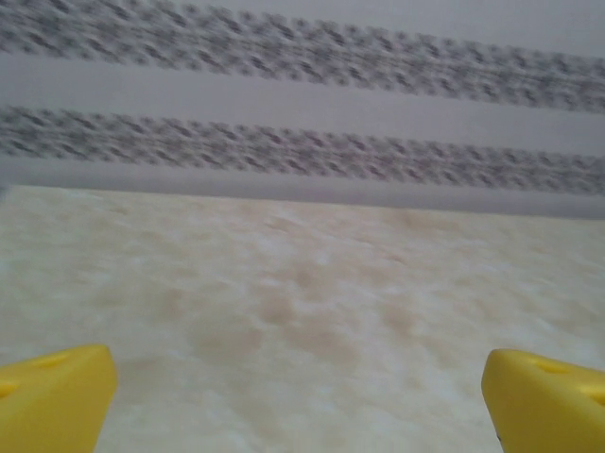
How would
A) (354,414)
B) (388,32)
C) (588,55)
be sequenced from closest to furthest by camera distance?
1. (354,414)
2. (388,32)
3. (588,55)

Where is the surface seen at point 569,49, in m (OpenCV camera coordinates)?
(0.344, -0.227, 0.463)

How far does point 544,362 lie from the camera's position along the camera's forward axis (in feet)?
0.27

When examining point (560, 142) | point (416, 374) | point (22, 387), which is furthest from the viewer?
point (560, 142)

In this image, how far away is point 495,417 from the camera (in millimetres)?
89

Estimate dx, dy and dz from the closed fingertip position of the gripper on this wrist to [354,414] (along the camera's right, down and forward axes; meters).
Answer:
(0.050, 0.127, 0.228)

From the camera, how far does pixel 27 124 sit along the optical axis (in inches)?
17.67

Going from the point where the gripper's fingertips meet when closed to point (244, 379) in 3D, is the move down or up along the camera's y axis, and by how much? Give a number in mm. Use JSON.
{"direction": "down", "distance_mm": 101}

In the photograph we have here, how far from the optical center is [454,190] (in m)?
0.58

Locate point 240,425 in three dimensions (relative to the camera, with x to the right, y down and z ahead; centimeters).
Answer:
(-4.6, 16.1, 30.3)

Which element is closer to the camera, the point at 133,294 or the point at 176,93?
the point at 133,294

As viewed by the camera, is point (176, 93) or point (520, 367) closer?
point (520, 367)

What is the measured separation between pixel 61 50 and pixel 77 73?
0.03m

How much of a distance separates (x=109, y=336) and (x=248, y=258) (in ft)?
0.56

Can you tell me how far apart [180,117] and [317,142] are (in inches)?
7.11

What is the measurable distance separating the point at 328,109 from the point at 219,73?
0.466 feet

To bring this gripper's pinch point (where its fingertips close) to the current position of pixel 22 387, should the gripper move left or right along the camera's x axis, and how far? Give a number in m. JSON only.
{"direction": "left", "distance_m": 0.052}

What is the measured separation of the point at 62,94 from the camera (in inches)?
17.08

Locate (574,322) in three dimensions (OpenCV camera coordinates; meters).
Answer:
(0.333, 0.111, 0.440)

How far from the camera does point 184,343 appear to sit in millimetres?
352

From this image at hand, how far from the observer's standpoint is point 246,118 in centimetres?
47.5

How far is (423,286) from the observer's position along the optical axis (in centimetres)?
45.2

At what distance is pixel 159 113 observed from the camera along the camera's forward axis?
461 mm

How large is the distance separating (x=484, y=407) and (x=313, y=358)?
16.5 cm

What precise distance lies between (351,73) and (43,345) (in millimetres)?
436

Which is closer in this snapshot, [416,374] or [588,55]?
[416,374]

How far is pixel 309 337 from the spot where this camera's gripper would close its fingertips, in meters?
0.29
